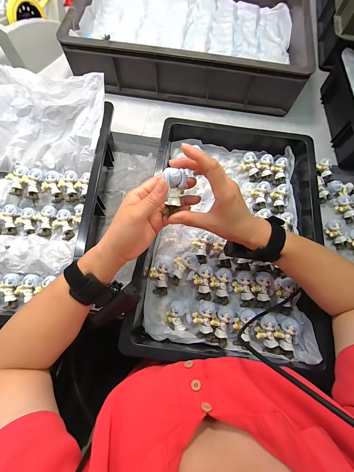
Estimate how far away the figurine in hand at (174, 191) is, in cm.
27.9
